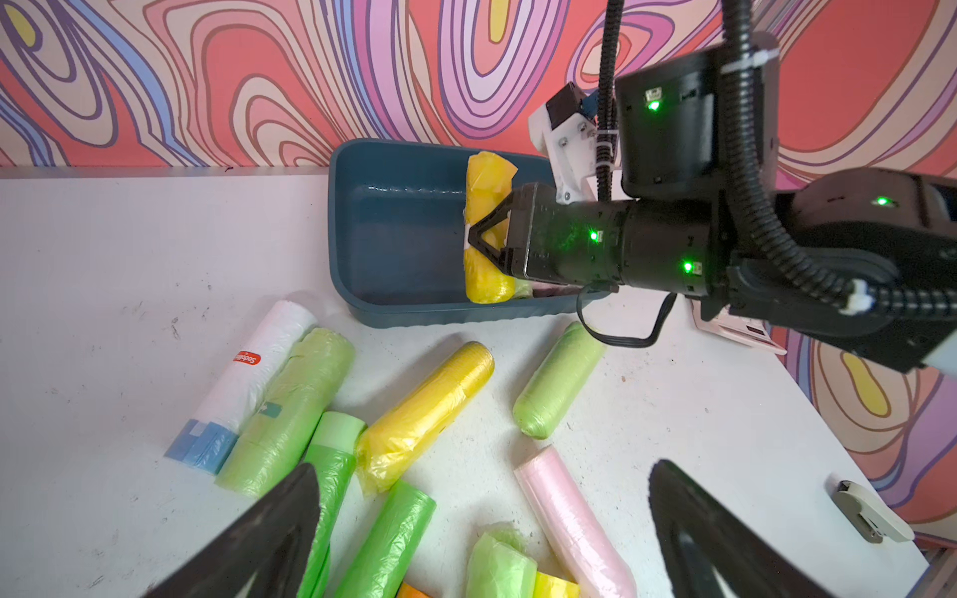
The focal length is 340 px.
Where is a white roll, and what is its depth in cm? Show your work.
Location: (248, 372)
Opposite edges: (222, 373), (260, 399)
Apparent size = √((260 - 222)² + (399 - 373)²) = 46 px
True size ≈ 3.9 cm
Distance = focal length · true size / apparent size = 340 · 3.9 / 46 = 28.8 cm
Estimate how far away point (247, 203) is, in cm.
42.7
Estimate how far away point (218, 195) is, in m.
0.421
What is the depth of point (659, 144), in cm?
17.7
